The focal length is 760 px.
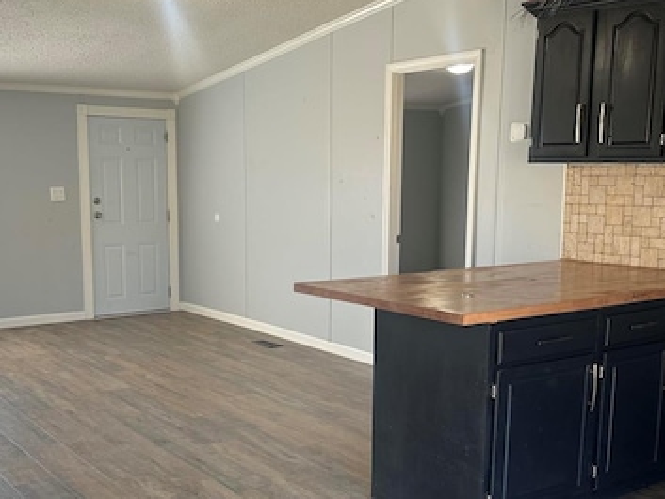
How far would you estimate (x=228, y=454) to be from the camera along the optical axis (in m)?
3.76

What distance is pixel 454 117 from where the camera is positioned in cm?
876

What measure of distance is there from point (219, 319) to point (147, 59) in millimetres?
2542

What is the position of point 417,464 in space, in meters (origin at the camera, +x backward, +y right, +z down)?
(-3.01, 0.33, 0.85)

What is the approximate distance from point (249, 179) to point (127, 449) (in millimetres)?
3395

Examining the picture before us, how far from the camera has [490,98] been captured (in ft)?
15.3

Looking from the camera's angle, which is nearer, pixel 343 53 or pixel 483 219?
pixel 483 219

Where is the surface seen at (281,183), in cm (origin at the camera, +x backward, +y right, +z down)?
(-638, -43, -55)

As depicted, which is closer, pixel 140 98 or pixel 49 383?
pixel 49 383

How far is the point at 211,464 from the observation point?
3.62 meters

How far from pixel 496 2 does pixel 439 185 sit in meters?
4.43

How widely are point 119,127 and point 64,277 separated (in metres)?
1.59

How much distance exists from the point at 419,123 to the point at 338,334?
3586mm

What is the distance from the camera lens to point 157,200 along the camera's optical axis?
7780 mm

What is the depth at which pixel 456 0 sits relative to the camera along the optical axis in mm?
4805

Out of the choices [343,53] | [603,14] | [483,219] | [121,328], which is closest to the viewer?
[603,14]

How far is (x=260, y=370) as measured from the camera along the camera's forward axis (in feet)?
17.9

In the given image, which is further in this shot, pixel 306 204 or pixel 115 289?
pixel 115 289

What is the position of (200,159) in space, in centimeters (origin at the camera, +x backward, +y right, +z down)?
(-747, -130, -89)

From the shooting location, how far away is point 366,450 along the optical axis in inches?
152

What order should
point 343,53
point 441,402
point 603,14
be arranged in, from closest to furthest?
1. point 441,402
2. point 603,14
3. point 343,53

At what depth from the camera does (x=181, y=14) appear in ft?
16.8

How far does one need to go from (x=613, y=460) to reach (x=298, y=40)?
4.06 m
